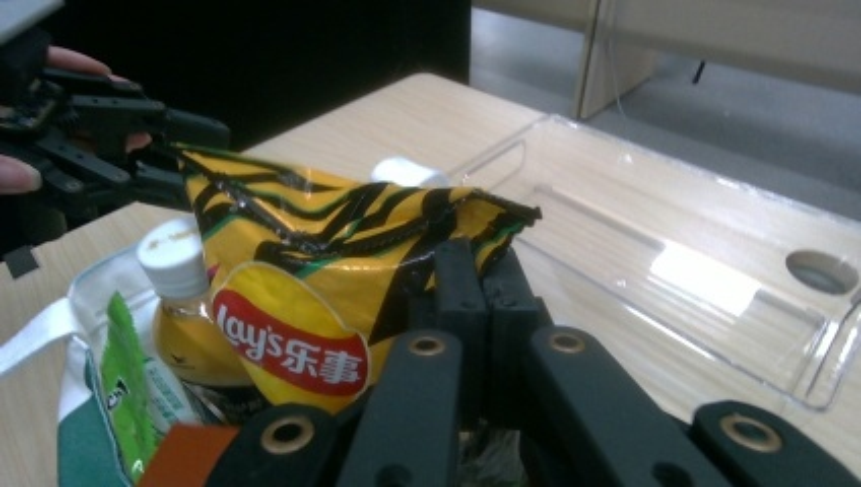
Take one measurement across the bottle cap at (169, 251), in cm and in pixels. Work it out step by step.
Actual span ≈ 3.0 cm
Edge pixels: (163, 224), (181, 297)
Apparent span = √((181 − 163)² + (297 − 224)²) = 75 px
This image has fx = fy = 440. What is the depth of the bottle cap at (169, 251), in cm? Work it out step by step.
Depth = focal length × actual span / apparent span = 440 × 3.0 / 75 = 17.6 cm
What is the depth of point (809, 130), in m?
1.569
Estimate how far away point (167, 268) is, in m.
0.158
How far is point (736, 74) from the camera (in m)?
1.908
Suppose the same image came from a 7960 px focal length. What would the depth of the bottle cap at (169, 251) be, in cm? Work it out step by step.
Depth = focal length × actual span / apparent span = 7960 × 3.0 / 75 = 318.4 cm
